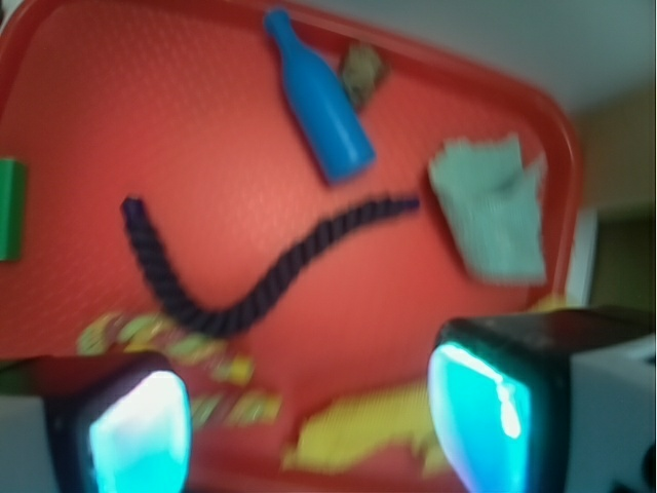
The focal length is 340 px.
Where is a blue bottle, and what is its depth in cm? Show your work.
Position in the image: (320, 98)
Edges: (290, 104), (339, 80)
Size in the image = √((339 − 290)² + (104 − 80)²) = 55 px
Physical size ≈ 3.2 cm
Distance from the camera = focal length × physical size ÷ size in the image = 340 × 3.2 ÷ 55 = 19.8 cm
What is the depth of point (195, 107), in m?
0.208
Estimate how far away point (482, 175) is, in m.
0.223
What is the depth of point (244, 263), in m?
0.209
